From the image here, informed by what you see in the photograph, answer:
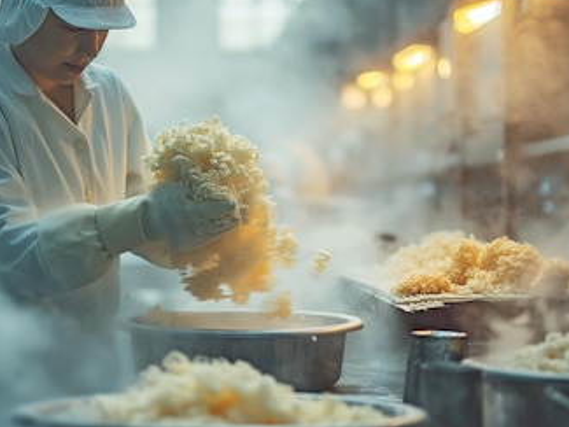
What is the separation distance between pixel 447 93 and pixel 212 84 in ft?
33.7

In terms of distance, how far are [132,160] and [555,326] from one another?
143 centimetres

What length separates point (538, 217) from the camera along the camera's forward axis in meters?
5.41

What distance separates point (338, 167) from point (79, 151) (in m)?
13.4

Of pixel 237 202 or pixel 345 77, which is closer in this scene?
pixel 237 202

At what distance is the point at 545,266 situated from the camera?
3.34m

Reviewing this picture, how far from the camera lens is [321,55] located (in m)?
11.3

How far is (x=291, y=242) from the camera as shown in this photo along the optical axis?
2788mm

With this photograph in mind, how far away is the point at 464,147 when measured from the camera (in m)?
6.37

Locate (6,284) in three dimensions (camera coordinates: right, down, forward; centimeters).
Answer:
(-74, 19, 279)

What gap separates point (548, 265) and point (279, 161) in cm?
1076

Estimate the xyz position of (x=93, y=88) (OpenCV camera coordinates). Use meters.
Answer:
(-0.59, -0.39, 3.27)

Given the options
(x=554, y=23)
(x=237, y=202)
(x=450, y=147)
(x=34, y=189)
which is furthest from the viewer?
(x=450, y=147)

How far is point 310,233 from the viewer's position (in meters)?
6.86

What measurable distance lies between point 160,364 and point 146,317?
250 millimetres

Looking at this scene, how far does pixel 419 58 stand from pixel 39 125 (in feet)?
16.5

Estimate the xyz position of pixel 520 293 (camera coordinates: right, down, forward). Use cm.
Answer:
(73, 25, 337)

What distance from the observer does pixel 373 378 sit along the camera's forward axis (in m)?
3.11

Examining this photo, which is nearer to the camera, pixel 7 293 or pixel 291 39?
pixel 7 293

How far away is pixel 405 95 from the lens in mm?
9090

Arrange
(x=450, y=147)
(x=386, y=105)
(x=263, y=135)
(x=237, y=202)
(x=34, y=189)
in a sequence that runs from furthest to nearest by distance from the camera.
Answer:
(x=263, y=135) → (x=386, y=105) → (x=450, y=147) → (x=34, y=189) → (x=237, y=202)

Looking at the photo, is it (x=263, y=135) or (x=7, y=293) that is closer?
(x=7, y=293)

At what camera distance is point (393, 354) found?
3.46 meters
